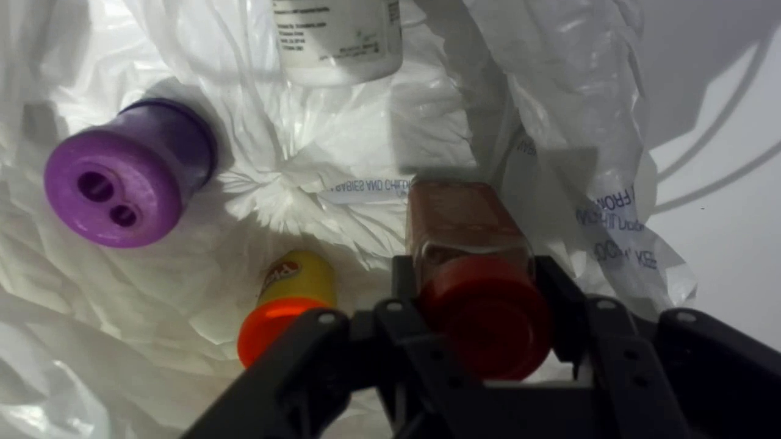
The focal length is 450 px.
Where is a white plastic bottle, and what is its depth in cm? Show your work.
Pixel: (345, 43)
Endpoints: (278, 43), (402, 43)
Span in pixels = 402 − 278 = 124 px
Real span ≈ 4.3 cm
Distance = focal length × real span ÷ span in pixels = 450 × 4.3 ÷ 124 = 15.6 cm
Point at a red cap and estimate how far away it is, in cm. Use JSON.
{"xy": [487, 313], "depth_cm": 13.2}
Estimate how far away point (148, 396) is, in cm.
15.7
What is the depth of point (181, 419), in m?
0.162
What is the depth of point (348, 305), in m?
0.255
